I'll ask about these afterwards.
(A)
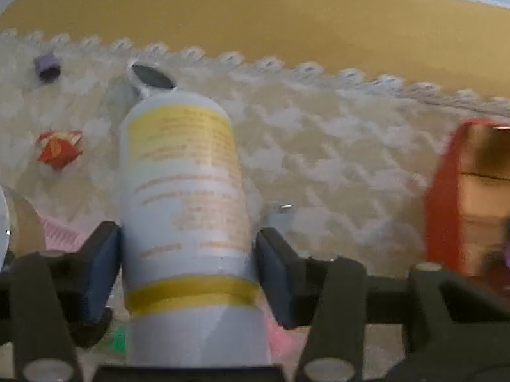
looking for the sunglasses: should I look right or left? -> left
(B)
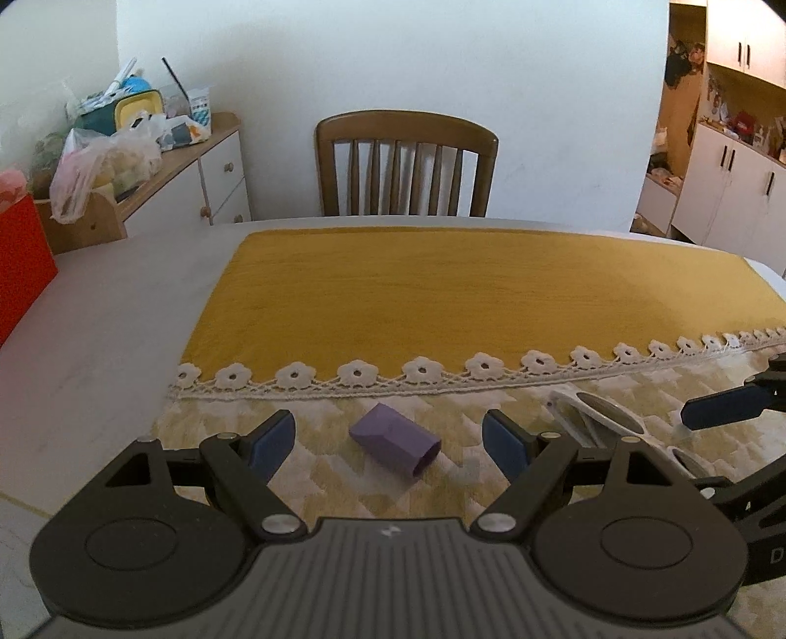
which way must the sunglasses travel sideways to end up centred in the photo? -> left
